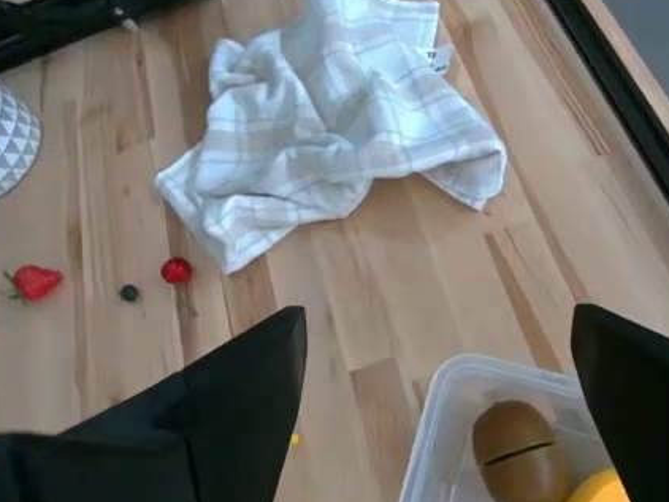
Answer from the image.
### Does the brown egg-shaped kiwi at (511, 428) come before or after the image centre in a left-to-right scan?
after

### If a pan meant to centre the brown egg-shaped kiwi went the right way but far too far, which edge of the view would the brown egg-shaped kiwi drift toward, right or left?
left

